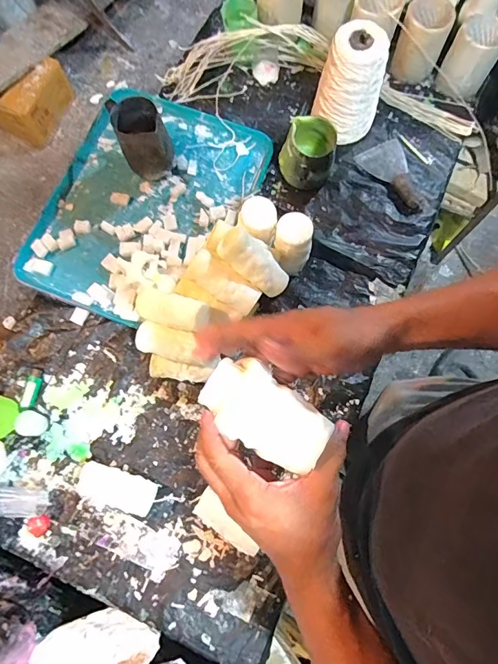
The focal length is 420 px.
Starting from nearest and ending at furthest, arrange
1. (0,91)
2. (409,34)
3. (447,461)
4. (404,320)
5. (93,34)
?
(447,461), (404,320), (409,34), (0,91), (93,34)

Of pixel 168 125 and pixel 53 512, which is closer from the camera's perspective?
pixel 53 512

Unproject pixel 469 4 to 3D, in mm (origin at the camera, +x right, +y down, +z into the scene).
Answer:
(431, -640, 817)

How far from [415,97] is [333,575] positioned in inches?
35.15

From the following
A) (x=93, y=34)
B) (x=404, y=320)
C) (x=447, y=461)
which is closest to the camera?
(x=447, y=461)

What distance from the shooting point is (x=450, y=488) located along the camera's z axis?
285 mm

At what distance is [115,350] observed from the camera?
0.73 metres

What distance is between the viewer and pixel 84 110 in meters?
1.88

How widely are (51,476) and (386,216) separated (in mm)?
737

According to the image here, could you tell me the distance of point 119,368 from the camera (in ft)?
2.37

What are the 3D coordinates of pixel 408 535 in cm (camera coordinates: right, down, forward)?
(11.9, 15.1, 31.1)

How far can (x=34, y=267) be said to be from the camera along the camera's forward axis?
0.76m

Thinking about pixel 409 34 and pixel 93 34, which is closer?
pixel 409 34

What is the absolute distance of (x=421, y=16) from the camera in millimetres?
777

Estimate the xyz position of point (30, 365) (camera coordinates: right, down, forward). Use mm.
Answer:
(-374, 57, 716)

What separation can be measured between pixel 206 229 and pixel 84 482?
483mm

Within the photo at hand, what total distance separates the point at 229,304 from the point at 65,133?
1655 millimetres

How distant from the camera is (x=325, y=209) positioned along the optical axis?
0.80 meters

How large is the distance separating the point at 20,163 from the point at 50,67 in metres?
0.41

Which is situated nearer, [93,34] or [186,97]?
[186,97]

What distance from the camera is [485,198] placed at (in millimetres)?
1184

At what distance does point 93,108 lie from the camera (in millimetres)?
1890

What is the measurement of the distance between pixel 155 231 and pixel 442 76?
64.6 centimetres
